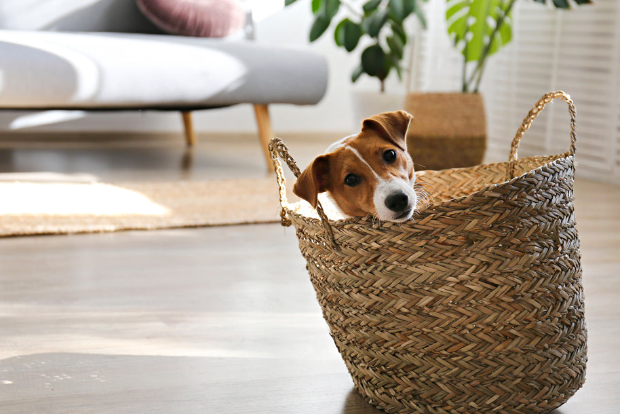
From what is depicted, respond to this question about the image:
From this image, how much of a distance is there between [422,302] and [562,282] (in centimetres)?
20

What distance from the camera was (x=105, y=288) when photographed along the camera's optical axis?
60.7 inches

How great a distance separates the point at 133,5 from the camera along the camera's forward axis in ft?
11.0

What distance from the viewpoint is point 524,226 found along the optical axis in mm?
894

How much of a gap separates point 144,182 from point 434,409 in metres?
1.90

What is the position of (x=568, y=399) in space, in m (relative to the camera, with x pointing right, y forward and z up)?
(0.37, 1.02, -0.28)

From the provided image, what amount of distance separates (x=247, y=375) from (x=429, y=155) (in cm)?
200

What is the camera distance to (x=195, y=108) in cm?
310

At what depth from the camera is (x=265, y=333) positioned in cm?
130

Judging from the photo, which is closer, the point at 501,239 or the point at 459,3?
the point at 501,239

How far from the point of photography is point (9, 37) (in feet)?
7.98

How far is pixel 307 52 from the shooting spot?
2.90 meters

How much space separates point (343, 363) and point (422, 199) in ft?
1.00

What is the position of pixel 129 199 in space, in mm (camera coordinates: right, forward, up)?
(-589, 2350, 23)

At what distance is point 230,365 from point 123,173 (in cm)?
183

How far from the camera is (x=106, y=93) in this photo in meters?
2.57

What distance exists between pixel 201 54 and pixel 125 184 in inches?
22.2

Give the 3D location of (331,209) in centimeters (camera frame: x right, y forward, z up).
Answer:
(4, 118, 0)

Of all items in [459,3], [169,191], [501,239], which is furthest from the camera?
[459,3]

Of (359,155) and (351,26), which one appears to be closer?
(359,155)

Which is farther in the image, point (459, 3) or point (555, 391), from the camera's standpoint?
point (459, 3)

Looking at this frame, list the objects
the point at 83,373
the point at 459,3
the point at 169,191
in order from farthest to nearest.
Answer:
the point at 459,3
the point at 169,191
the point at 83,373

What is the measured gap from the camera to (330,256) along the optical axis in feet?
3.21
